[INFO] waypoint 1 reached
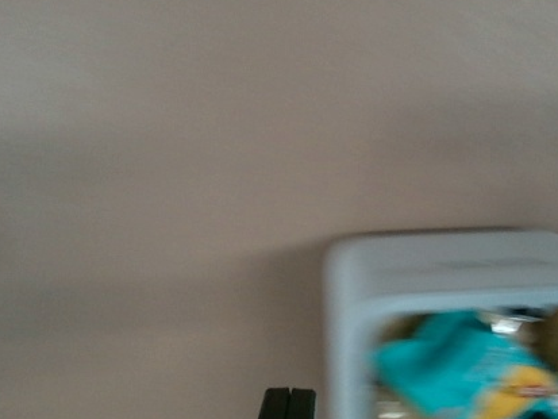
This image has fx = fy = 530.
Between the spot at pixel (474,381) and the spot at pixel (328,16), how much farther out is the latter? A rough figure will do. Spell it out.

Eight centimetres

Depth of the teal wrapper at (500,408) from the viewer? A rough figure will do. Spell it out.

Twenty-one centimetres

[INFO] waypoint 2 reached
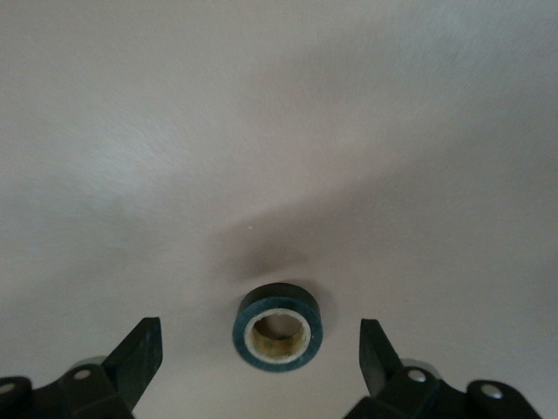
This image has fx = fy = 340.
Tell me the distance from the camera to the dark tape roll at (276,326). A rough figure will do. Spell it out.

Twenty-one centimetres

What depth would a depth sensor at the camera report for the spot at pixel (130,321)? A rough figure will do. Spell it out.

Twenty-two centimetres

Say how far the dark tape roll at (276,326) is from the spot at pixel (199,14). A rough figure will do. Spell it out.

Eighteen centimetres

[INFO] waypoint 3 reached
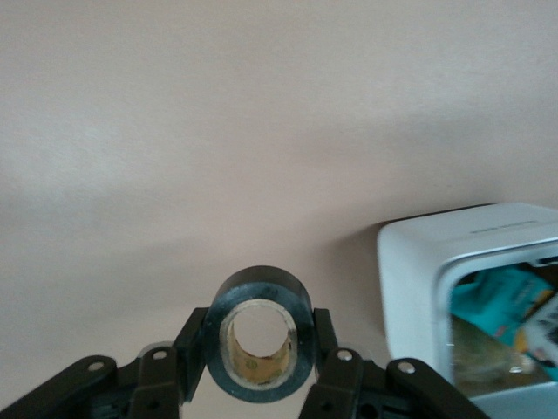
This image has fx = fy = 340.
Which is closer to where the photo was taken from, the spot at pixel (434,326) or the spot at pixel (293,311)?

The spot at pixel (293,311)

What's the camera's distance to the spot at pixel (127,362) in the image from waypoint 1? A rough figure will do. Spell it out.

Thirty-four centimetres

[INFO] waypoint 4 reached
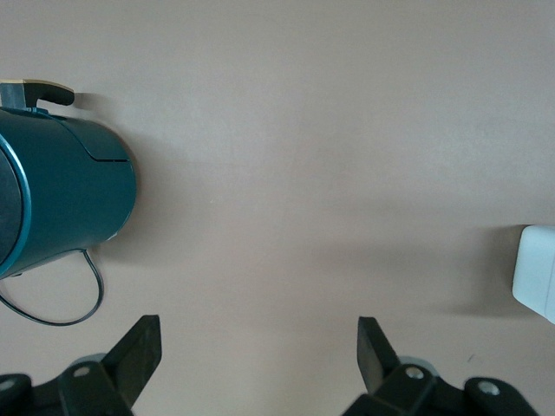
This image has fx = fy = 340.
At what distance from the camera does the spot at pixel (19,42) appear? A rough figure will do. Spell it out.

Fifty-eight centimetres

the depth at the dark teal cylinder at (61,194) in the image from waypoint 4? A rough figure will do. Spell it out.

Forty-one centimetres

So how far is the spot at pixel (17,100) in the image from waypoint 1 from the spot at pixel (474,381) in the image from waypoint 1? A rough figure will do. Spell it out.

Twenty-eight centimetres

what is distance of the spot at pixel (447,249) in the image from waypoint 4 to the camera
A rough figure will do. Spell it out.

Sixty-one centimetres

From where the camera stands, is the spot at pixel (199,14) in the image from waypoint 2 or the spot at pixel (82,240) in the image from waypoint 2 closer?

The spot at pixel (199,14) in the image from waypoint 2

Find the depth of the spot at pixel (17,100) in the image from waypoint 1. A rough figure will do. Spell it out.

Thirty centimetres

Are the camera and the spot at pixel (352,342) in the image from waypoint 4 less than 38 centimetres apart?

No

